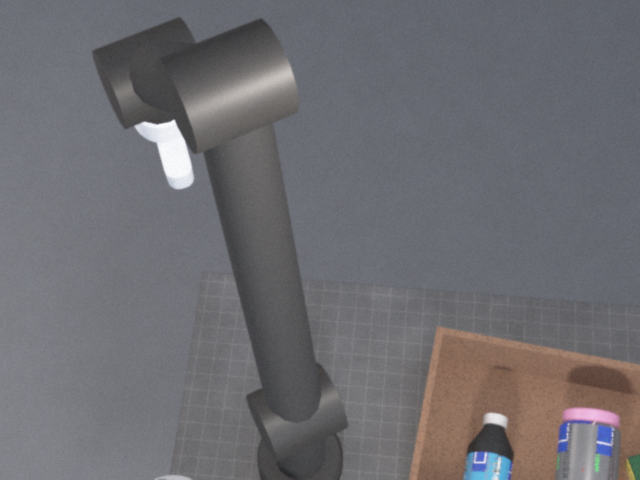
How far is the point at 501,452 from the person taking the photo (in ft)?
4.613

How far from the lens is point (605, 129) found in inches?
96.24

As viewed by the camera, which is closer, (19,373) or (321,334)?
(321,334)

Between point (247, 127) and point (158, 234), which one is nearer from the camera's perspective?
point (247, 127)

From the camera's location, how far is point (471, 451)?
1.418m

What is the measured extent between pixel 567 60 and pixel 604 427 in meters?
1.316

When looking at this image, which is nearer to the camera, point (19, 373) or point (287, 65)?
point (287, 65)

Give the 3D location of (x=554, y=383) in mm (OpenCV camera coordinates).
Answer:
(300, 184, 1506)

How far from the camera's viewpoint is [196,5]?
102.98 inches

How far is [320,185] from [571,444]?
3.609ft

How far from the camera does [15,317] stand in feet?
7.369

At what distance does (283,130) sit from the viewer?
245.0 cm

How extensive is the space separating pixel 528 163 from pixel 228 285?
3.325ft

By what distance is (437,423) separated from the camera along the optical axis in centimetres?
148.1

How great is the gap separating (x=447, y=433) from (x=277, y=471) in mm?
221

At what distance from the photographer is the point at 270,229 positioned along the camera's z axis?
1015mm

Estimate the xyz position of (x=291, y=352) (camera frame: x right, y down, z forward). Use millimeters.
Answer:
(-28, 111, 1161)

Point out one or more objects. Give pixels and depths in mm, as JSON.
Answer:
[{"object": "jar", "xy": [588, 445], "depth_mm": 1374}]
